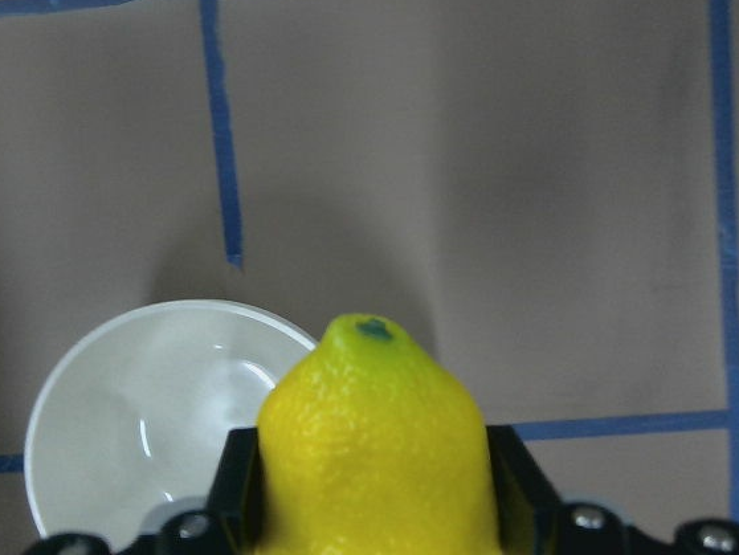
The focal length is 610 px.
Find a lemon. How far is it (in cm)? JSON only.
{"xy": [376, 454], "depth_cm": 12.7}
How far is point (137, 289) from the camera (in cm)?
32.1
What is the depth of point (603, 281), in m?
0.304
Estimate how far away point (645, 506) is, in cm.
31.5
